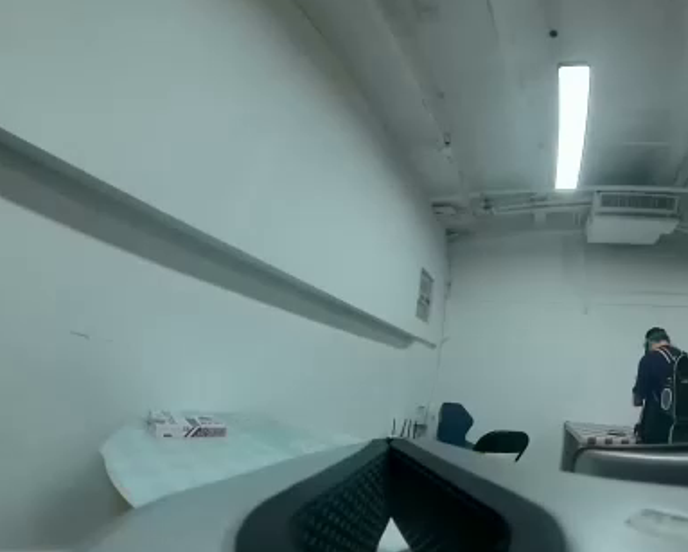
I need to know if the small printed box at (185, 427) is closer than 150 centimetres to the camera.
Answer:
yes
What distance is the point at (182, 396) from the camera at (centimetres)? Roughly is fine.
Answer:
106 centimetres
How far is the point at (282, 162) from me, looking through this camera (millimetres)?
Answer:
1387 millimetres
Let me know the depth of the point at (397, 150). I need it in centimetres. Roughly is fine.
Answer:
244 centimetres
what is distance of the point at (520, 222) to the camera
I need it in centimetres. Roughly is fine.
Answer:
315 centimetres
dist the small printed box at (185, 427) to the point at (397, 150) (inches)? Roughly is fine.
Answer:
102 inches
